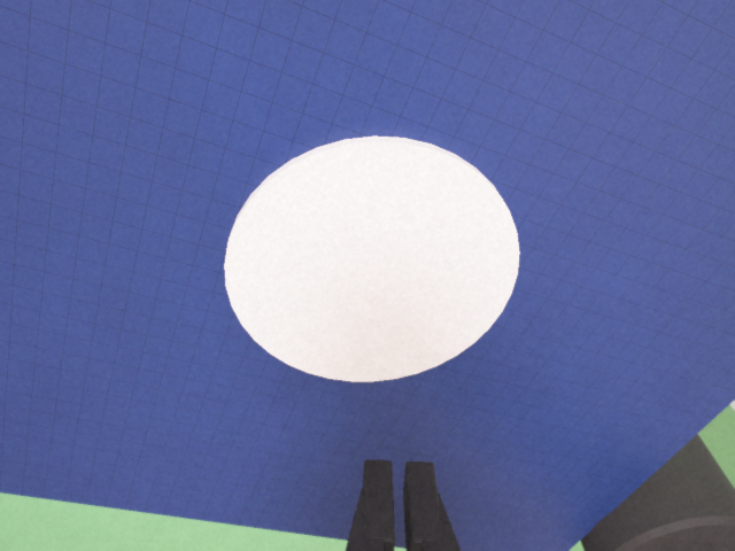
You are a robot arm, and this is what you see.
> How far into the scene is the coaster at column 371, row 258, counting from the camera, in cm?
Maybe 19.0 cm.
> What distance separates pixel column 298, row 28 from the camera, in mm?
Around 150 mm.
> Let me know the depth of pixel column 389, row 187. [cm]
That's 17.5 cm.
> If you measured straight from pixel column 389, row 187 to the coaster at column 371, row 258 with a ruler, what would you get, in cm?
Straight line: 2.7 cm.
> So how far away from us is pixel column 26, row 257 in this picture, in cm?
Pixel column 26, row 257 sits about 18.4 cm away.
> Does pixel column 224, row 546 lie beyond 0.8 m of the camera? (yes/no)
yes
